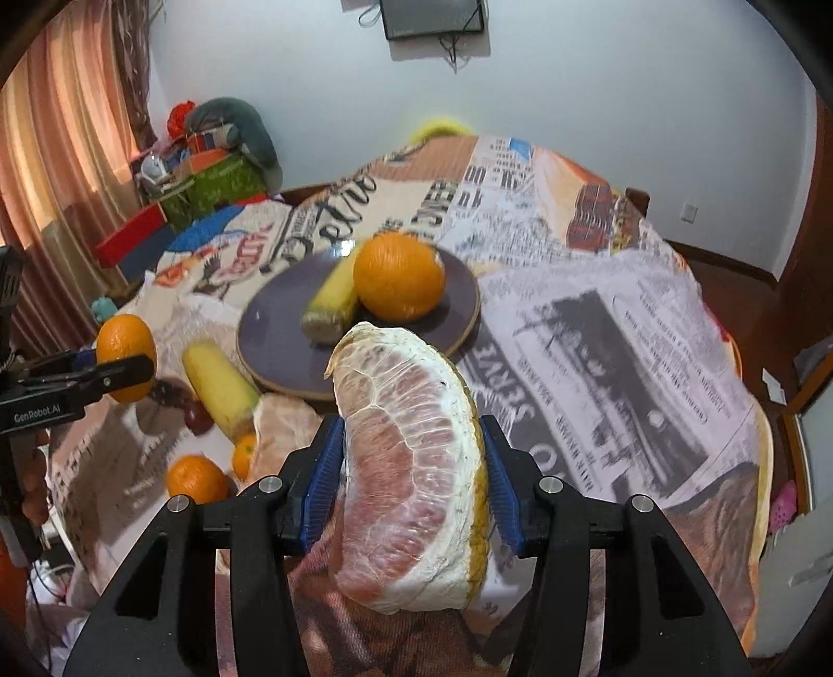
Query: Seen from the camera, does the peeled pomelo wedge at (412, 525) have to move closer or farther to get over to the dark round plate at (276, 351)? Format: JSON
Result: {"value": "farther"}
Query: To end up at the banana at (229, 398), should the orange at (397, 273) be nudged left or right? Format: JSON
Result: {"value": "left"}
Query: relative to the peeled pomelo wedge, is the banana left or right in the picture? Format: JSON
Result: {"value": "left"}
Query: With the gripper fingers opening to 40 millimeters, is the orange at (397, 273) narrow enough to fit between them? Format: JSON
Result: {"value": false}
